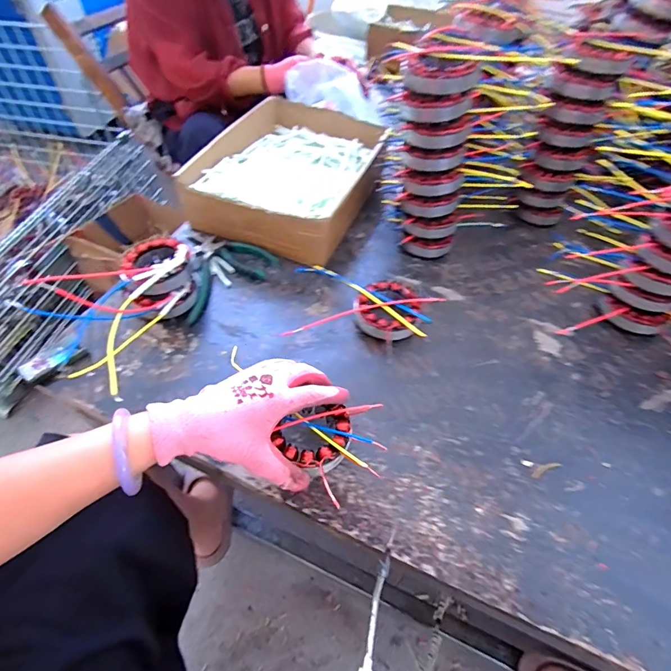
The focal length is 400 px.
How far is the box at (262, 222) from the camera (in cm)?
68.9
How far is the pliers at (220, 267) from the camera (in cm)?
57.3
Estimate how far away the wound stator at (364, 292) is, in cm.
53.8
